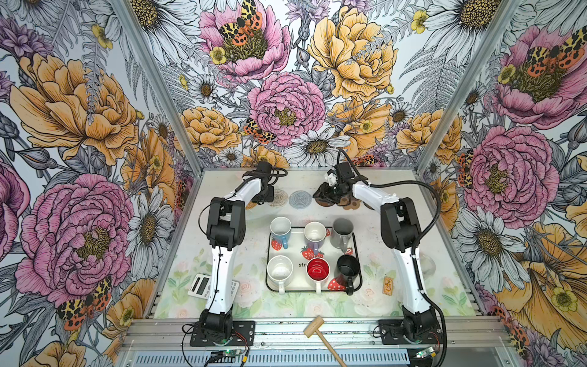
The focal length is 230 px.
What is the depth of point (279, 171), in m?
0.997
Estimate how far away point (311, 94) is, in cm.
97.8
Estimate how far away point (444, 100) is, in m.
1.000
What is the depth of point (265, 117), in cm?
105.5
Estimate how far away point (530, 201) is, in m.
0.685
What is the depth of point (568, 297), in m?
0.586
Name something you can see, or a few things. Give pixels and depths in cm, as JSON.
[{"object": "grey mug", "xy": [342, 227], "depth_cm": 90.8}, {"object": "blue grey woven coaster", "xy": [298, 199], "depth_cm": 110.9}, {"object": "wooden mallet", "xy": [318, 321], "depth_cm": 75.9}, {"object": "small orange biscuit block", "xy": [387, 289], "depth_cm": 83.1}, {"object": "blue floral mug", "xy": [280, 227], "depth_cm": 94.2}, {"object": "red interior white mug", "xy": [318, 269], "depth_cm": 87.1}]
